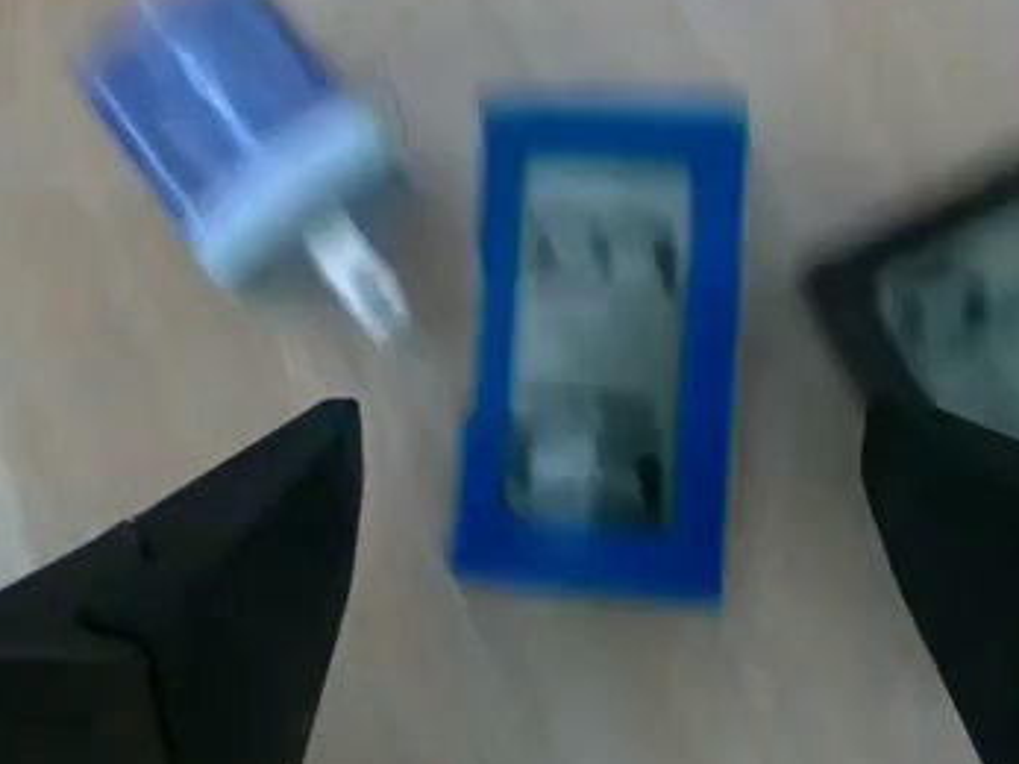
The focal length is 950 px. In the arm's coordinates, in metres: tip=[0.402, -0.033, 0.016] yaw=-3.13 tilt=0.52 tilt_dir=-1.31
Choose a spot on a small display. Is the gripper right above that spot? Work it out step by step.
Small display: at (609, 207)
Going straight down, the gripper lands at: (620, 427)
Gap right in the picture ≈ -0.001 m
Gap up in the picture ≈ 0.032 m
Picture right, in the arm's axes = (cos(yaw), sin(yaw)) = (cos(-3.13), sin(-3.13)) = (-1.000, -0.012)
Picture up, in the arm's axes = (-sin(yaw), cos(yaw)) = (0.012, -1.000)
Move = gap right · picture right + gap up · picture up = -0.001 · (-1.000, -0.012) + 0.032 · (0.012, -1.000) = (0.001, -0.032) m
Goal = tip + move = (0.402, -0.033) + (0.001, -0.032) = (0.403, -0.065) m
Length of the move = √(0.001² + (-0.032)²) = 0.032 m
Lined up (within 0.02 m)? 0.032 ≥ 0.02, so no
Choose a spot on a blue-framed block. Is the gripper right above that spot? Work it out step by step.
Blue-framed block: at (609, 124)
Going straight down, the gripper lands at: (620, 427)
Gap right in the picture ≈ 0.000 m
Gap up in the picture ≈ 0.044 m
Picture right, in the arm's axes = (cos(yaw), sin(yaw)) = (cos(-3.13), sin(-3.13)) = (-1.000, -0.012)
Picture up, in the arm's axes = (-sin(yaw), cos(yaw)) = (0.012, -1.000)
Move = gap right · picture right + gap up · picture up = 0.000 · (-1.000, -0.012) + 0.044 · (0.012, -1.000) = (0.001, -0.044) m
Goal = tip + move = (0.402, -0.033) + (0.001, -0.044) = (0.403, -0.077) m
Length of the move = √(0.001² + (-0.044)²) = 0.044 m
Lined up (within 0.02 m)? 0.044 ≥ 0.02, so no
